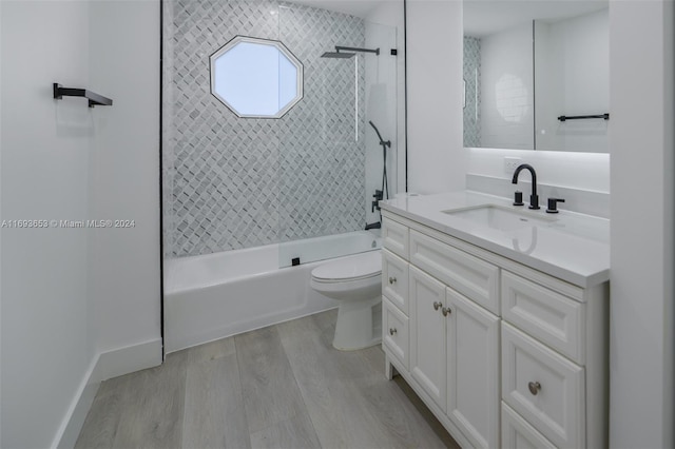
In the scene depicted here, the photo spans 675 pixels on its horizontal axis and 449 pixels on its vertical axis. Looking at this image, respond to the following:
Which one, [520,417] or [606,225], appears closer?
[520,417]

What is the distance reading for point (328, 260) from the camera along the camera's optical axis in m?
2.80

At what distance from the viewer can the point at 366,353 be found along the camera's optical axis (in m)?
2.20

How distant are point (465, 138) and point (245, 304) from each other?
1749 mm

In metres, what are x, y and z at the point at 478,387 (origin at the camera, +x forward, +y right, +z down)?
(1.24, 0.47, 0.54)

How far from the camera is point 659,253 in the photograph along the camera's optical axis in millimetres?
787

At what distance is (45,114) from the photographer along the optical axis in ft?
4.28

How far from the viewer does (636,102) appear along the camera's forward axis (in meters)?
0.82

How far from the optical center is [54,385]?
137 cm

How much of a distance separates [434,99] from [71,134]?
2.09 meters

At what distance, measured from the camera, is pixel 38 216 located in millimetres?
1271

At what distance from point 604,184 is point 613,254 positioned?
2.53ft

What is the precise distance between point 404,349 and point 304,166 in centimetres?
163

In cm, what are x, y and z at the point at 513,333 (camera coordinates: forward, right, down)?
(108, 51, 31)

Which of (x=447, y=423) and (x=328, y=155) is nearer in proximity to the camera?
(x=447, y=423)

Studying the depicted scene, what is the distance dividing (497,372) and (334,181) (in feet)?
6.89

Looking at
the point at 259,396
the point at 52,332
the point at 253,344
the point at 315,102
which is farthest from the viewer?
the point at 315,102

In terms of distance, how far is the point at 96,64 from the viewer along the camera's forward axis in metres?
1.83

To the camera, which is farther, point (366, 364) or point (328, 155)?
point (328, 155)

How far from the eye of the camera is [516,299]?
1075mm

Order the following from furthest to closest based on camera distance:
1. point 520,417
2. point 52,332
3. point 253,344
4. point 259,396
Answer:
1. point 253,344
2. point 259,396
3. point 52,332
4. point 520,417

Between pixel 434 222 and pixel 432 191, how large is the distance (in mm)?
1329

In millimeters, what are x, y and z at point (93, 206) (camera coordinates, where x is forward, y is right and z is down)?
(1855, -1206, -91)
